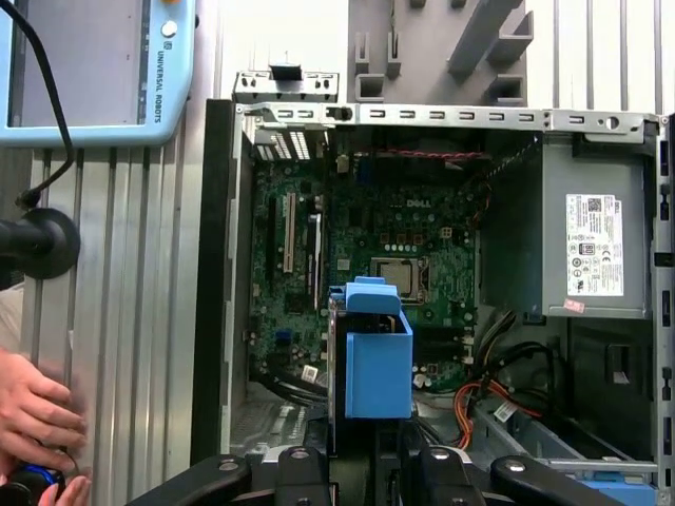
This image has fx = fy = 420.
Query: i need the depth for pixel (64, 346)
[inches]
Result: 18.7 in
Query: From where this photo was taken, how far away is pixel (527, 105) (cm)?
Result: 48.2 cm
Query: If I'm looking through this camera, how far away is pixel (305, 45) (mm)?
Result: 490 mm
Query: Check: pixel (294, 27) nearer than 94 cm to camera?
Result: yes
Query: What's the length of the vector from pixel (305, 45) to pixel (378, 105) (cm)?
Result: 23.8 cm
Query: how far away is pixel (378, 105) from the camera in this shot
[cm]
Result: 30.8 cm
